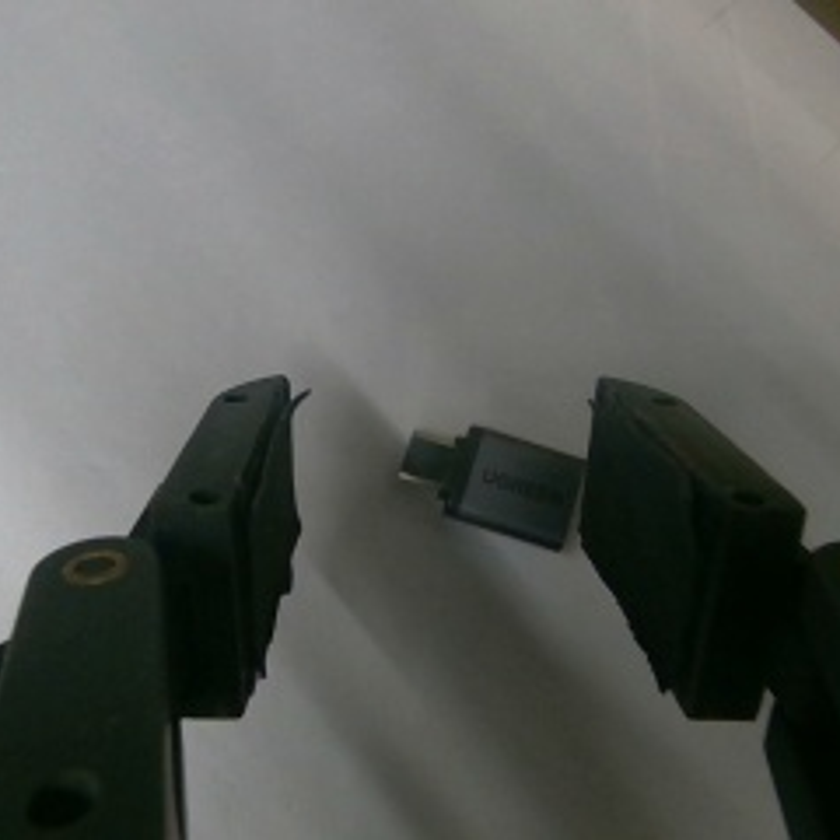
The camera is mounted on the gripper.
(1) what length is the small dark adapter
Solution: 2.7 cm
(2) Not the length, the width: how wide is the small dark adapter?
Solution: 1.4 cm
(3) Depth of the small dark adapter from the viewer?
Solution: 11.4 cm
